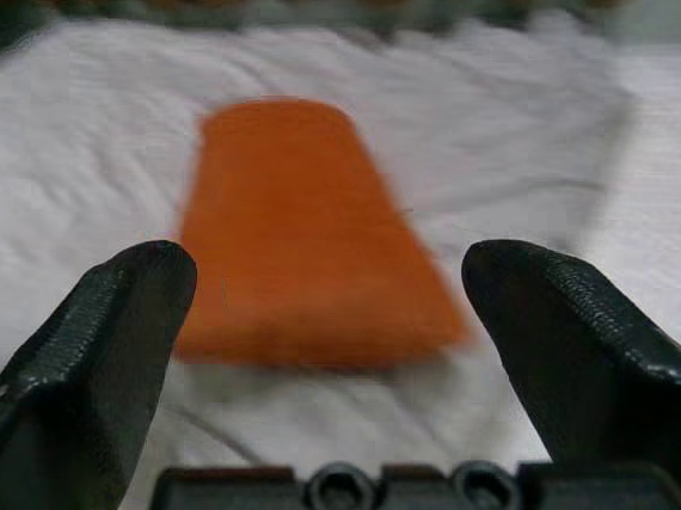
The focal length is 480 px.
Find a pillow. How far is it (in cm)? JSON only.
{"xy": [316, 277], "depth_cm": 34.0}
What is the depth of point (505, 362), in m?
0.09
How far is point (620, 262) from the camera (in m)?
0.51
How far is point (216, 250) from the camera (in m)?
0.36
